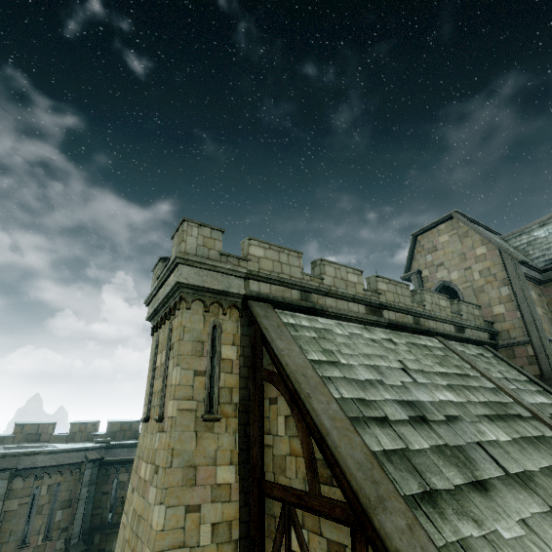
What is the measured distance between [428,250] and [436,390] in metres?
14.5

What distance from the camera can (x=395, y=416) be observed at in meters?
7.19

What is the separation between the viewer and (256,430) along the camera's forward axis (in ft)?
25.1

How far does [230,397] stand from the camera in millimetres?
8128

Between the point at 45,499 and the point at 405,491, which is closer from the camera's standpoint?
the point at 405,491

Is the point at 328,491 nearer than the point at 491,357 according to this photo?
Yes

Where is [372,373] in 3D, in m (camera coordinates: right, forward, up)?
(2.67, 8.67, -2.74)

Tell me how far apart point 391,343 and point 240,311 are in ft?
19.1

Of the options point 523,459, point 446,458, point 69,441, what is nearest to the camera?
point 446,458

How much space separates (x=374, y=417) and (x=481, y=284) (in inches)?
599

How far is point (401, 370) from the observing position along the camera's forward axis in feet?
31.7

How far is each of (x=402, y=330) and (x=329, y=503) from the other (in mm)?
8945

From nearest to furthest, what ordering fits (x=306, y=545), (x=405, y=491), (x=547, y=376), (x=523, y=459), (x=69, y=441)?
(x=405, y=491) → (x=306, y=545) → (x=523, y=459) → (x=547, y=376) → (x=69, y=441)

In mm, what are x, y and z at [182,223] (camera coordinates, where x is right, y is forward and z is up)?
(-2750, 9189, 1500)

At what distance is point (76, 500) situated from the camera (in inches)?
657

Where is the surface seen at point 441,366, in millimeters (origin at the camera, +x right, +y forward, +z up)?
(5970, 11310, -3309)

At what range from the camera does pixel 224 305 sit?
9001 millimetres

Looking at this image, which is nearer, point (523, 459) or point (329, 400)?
point (329, 400)

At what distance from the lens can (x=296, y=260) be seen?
11.0 m

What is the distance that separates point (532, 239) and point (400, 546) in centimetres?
2234

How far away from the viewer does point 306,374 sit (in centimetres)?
707

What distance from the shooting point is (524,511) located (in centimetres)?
604

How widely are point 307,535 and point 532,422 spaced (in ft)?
28.7
